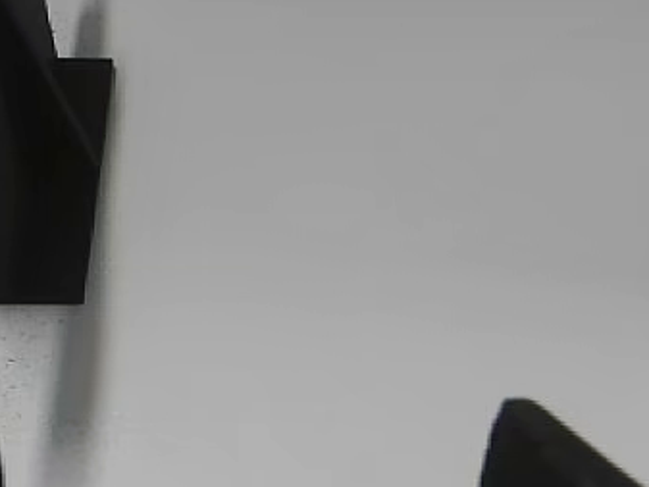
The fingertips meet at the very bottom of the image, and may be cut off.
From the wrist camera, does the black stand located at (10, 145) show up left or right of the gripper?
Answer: Left
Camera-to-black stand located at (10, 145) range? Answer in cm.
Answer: 40.8 cm
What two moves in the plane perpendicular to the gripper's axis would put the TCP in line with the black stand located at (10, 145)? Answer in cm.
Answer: Left by 9.6 cm; down by 4.1 cm
